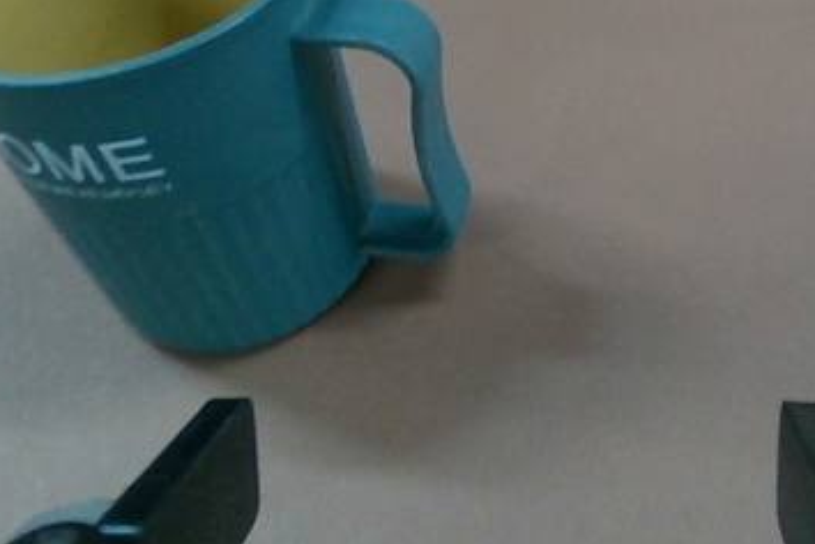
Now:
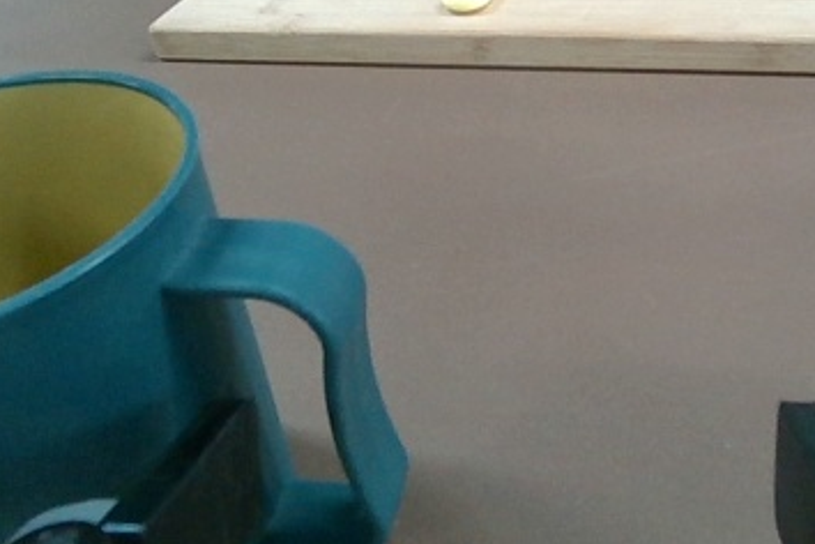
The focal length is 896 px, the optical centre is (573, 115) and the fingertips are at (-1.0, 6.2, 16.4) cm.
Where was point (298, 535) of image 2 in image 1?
[386, 238]
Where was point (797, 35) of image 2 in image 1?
out of view
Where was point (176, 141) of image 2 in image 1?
out of view
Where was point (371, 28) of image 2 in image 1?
out of view
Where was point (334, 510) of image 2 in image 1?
[414, 223]
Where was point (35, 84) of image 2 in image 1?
out of view
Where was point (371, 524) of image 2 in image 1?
[444, 232]
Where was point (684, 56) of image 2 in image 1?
out of view
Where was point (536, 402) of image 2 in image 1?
[573, 153]
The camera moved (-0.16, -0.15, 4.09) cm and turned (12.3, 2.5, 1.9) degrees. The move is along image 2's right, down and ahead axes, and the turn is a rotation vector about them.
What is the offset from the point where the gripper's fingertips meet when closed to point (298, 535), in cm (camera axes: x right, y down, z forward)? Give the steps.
Match in image 1: (386, 238)
Lens distortion: small
Without the rotation = (386, 238) rotated by (-12.3, -2.5, -1.9) degrees = (341, 453)
Shift in y = 453 - 535 = -82 px
Pixels from centre = 453 - 115 = 338 px
Depth = (focal length × move down - pixels from centre × move ahead) / shift = (896 × (-0.15) - 338 × 4.09) / (-82) = (-134.4 - 1382.42) / (-82) = -1516.82 / (-82) = 18.5 cm
Right of the camera = (x - centre x) × depth / focal length = (298 - 573) × 18.5 / 896 = -5.7 cm
Down from the camera = (y - centre y) × depth / focal length = (535 - 115) × 18.5 / 896 = 8.7 cm
From the fingertips = (right, down, depth) - fingertips = (-5.7, 8.7, 18.5) - (-1.0, 6.2, 16.4) = (-4.7, 2.5, 2.1) cm
Is that point where the fingertips would close? no
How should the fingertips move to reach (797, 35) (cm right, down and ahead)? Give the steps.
Match in image 1: out of view, so can't triangulate
Depth ≈ 35.3 cm
Right of the camera = (x - centre x) × depth / focal length = (797 - 573) × 35.3 / 896 = 8.8 cm
Down from the camera = (y - centre y) × depth / focal length = (35 - 115) × 35.3 / 896 = -3.2 cm
From the fingertips = (right, down, depth) - fingertips = (8.8, -3.2, 35.3) - (-1.0, 6.2, 16.4) = (9.8, -9.4, 18.9) cm
Is that point where the fingertips would close? no
